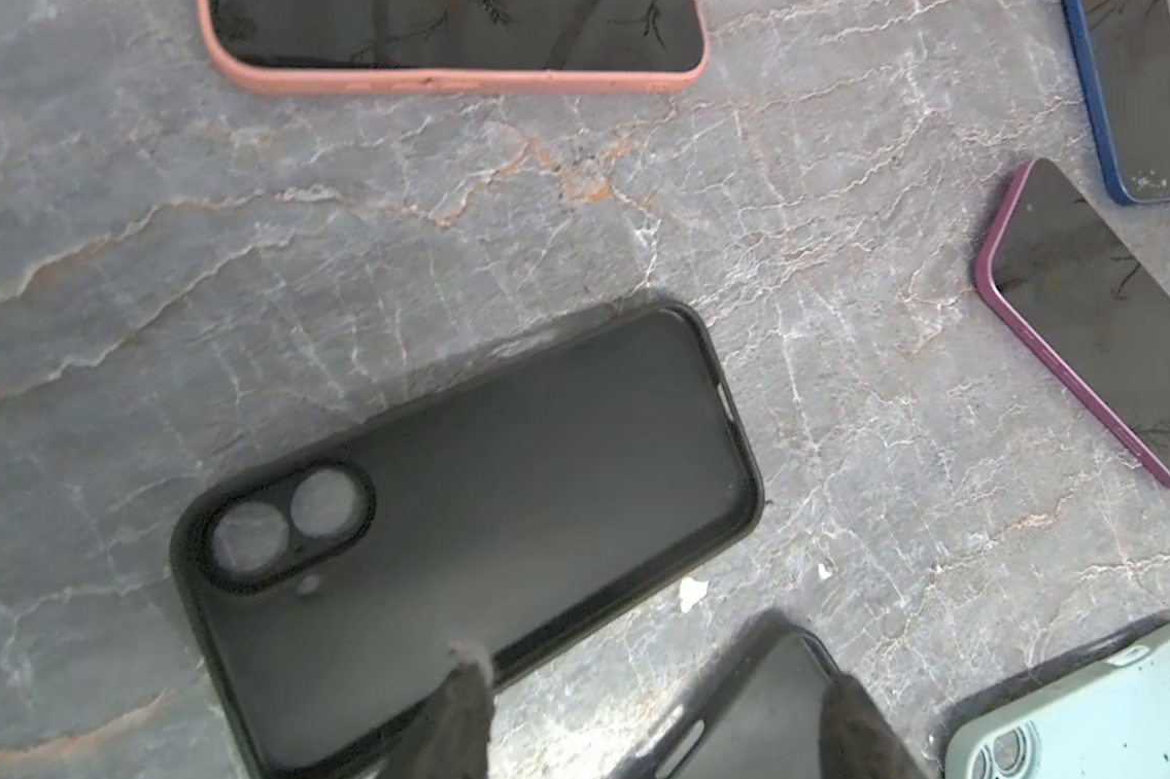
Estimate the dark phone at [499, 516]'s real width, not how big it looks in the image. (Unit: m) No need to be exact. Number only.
0.07
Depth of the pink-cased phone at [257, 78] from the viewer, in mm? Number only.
179
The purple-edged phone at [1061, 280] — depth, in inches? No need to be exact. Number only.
11
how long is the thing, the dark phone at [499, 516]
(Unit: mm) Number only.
153
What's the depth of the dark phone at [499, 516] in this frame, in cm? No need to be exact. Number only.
19
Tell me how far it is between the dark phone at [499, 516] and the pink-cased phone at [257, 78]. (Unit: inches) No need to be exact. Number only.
5
